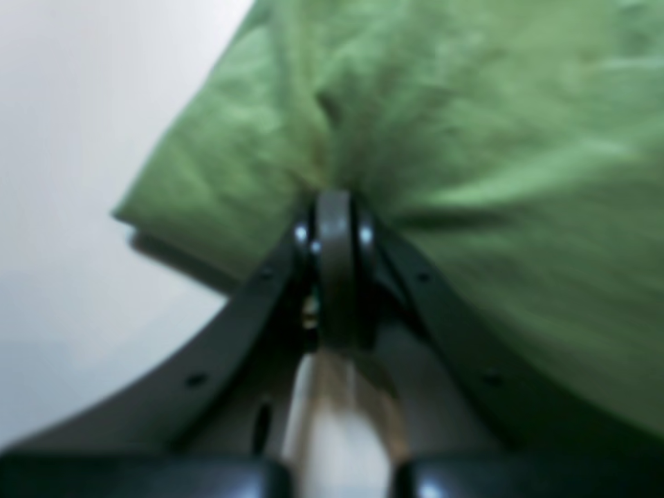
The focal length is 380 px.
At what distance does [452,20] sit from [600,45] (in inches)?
1.97

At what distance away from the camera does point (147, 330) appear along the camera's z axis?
13.3 cm

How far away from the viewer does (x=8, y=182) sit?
135 millimetres

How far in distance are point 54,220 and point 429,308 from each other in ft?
0.429

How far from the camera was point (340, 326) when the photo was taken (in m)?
0.094

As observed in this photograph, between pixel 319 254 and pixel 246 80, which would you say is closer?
pixel 319 254

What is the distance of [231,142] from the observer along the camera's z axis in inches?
4.69

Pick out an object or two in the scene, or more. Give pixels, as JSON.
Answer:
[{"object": "t-shirt", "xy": [526, 173]}]

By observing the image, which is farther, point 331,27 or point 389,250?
point 331,27

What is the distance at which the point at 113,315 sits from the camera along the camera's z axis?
0.133 meters

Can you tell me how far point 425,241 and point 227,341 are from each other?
6.9cm

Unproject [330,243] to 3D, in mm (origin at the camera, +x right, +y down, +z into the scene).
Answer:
(0, -1, 91)

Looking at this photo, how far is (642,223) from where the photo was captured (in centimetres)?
11.1

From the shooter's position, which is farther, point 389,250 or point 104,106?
point 104,106

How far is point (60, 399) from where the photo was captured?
0.133 m

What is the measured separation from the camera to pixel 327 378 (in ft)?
0.402

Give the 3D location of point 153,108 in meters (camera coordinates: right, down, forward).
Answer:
(-0.062, -0.049, 0.135)

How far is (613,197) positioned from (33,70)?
0.196 metres
